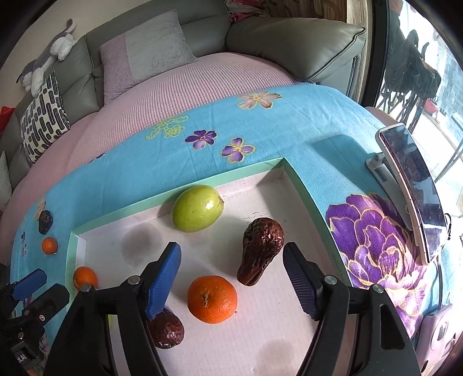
Query: Looking at the wrinkled brown date near (264, 237), how wide is it?
Result: 2.7 centimeters wide.
Query: Estimate depth: the wrinkled brown date near (264, 237).
Result: Close to 12.8 centimeters.
